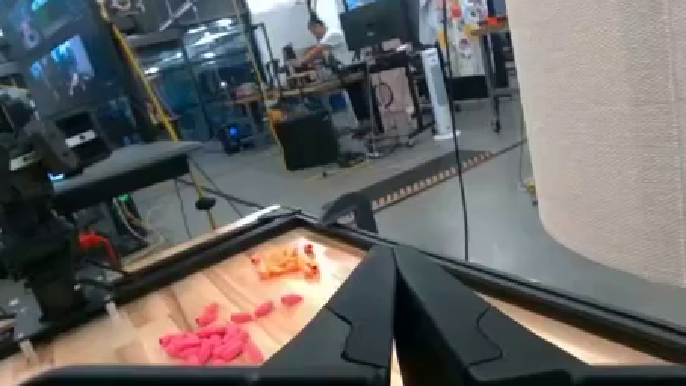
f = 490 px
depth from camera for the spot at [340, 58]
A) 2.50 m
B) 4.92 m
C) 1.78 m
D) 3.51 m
B) 4.92 m
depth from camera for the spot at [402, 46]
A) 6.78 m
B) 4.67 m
B) 4.67 m
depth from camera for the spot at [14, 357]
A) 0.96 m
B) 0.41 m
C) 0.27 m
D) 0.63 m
D) 0.63 m
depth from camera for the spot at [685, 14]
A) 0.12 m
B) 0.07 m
A) 0.12 m
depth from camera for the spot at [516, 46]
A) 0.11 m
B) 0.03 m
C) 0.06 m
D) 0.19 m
D) 0.19 m
